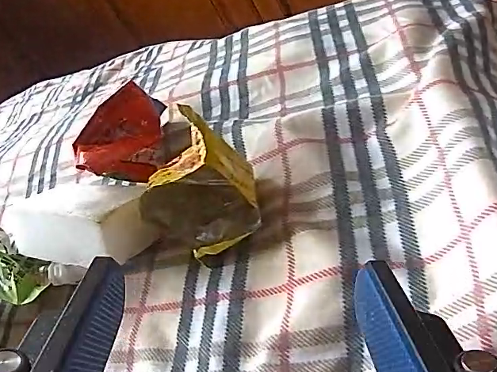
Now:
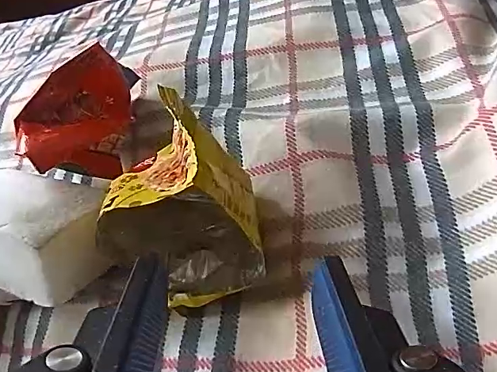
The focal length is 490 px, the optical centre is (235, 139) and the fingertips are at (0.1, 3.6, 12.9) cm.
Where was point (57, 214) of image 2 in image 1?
[110, 202]
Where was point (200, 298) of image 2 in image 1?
[217, 248]
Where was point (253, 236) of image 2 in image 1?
[251, 199]
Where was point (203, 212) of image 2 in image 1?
[220, 193]
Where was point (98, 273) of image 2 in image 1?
[145, 245]
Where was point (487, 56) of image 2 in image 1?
[428, 53]
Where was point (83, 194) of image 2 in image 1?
[129, 189]
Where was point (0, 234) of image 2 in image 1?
[69, 219]
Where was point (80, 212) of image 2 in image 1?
[127, 199]
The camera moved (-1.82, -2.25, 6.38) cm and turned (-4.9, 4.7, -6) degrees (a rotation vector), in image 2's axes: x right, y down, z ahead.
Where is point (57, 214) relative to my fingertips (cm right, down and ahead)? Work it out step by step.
Match in image 1: (110, 202)
Lens distortion: significant, but it mostly cancels in the depth
Corrected for the turn = (110, 202) rotated by (4.9, -4.7, 6) degrees = (63, 145)
Disparity in y = 145 − 214 = -69 px
Pixels from centre = 145 − 139 = 6 px
Depth = (focal length × move down − pixels from centre × move ahead) ÷ disparity = (490 × (-2.25) − 6 × 6.38) ÷ (-69) = (-1102.5 − 38.28) ÷ (-69) = -1140.78 ÷ (-69) = 16.5 cm
Right of the camera ≈ -6.3 cm
Down from the camera ≈ 2.7 cm
Offset = (right, down, depth) − fingertips = (-6.3, 2.7, 16.5) − (0.1, 3.6, 12.9) = (-6.4, -0.9, 3.6) cm
Is that point where the fingertips would close? no
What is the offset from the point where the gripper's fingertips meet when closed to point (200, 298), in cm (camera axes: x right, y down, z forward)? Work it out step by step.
Match in image 1: (217, 248)
Lens distortion: small
Corrected for the turn = (217, 248) rotated by (4.9, -4.7, 6) degrees = (168, 201)
Disparity in y = 201 − 298 = -97 px
Pixels from centre = 201 − 139 = 62 px
Depth = (focal length × move down − pixels from centre × move ahead) ÷ disparity = (490 × (-2.25) − 62 × 6.38) ÷ (-97) = (-1102.5 − 395.56) ÷ (-97) = -1498.06 ÷ (-97) = 15.4 cm
Right of the camera ≈ -1.1 cm
Down from the camera ≈ 5.3 cm
Offset = (right, down, depth) − fingertips = (-1.1, 5.3, 15.4) − (0.1, 3.6, 12.9) = (-1.2, 1.7, 2.5) cm
Is that point where the fingertips would close? no
